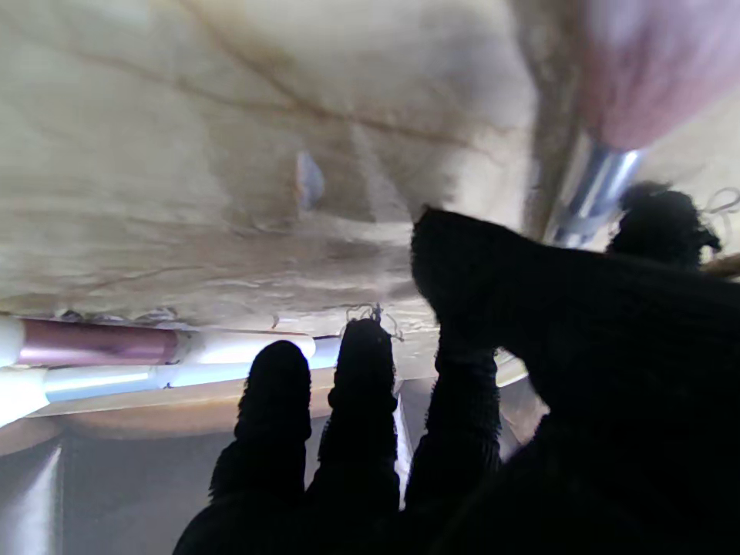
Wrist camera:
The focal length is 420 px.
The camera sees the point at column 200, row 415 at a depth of 47.8 cm.
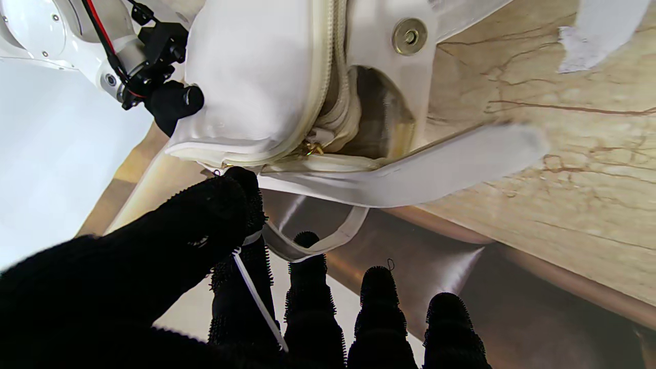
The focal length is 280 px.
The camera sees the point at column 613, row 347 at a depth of 38.8 cm.
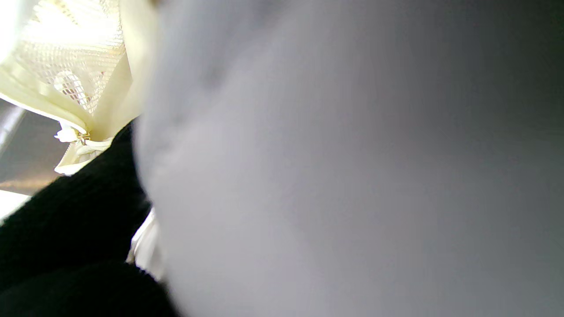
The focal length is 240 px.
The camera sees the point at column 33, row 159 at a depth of 44.2 cm.
